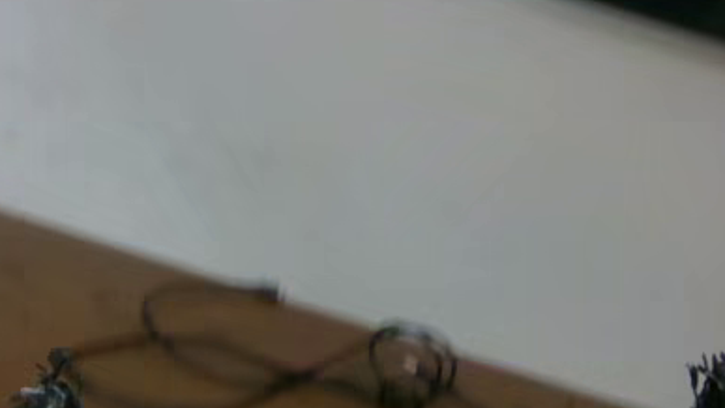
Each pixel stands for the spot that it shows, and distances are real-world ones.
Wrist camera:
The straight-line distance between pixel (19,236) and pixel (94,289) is 12.3 cm.
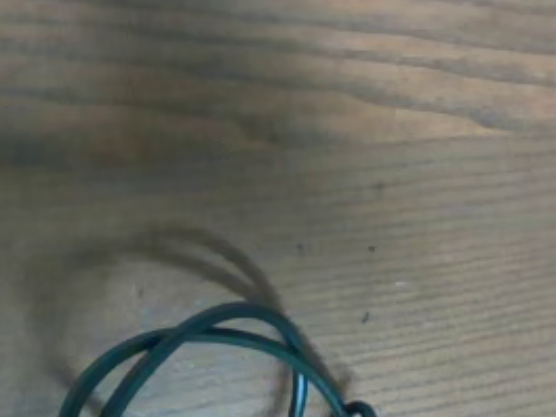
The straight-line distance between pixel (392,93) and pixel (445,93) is 2.3 cm.
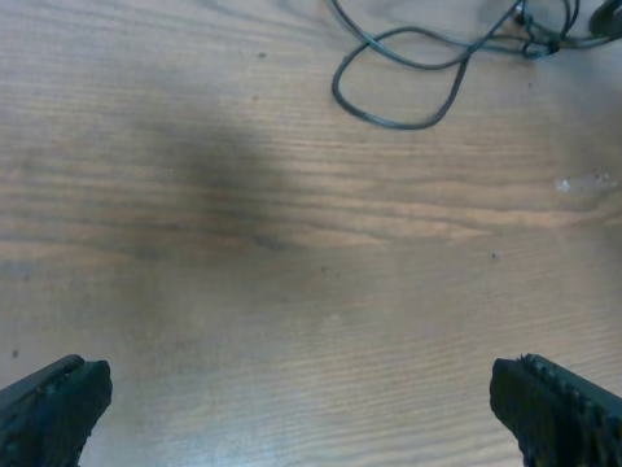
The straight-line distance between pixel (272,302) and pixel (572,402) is 22.7 cm.
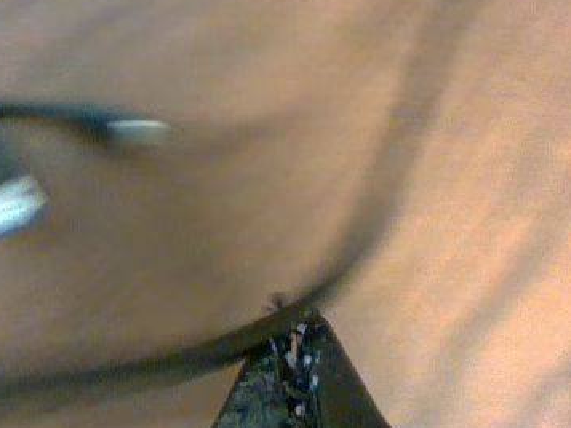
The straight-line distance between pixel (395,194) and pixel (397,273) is 2.9 cm.
